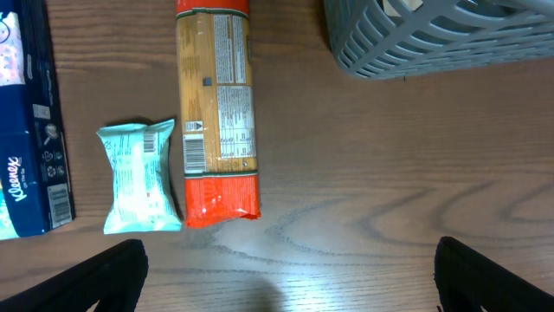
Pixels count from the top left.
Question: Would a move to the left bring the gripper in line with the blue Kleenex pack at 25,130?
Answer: Yep.

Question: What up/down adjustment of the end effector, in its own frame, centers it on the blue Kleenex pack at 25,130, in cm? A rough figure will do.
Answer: 3 cm down.

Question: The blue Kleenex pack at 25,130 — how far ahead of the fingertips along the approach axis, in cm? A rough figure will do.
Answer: 19 cm.

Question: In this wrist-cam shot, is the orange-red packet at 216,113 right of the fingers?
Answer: Nope.

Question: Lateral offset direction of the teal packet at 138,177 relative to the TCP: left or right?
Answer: Left.

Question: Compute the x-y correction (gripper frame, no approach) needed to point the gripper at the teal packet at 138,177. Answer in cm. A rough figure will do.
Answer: 15 cm left and 8 cm down.

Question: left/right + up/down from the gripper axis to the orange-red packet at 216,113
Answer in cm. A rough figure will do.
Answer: 7 cm left and 2 cm down.

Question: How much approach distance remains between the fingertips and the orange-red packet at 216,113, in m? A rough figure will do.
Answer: 0.23 m.

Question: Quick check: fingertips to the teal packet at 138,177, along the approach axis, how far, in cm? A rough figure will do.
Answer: 19 cm.

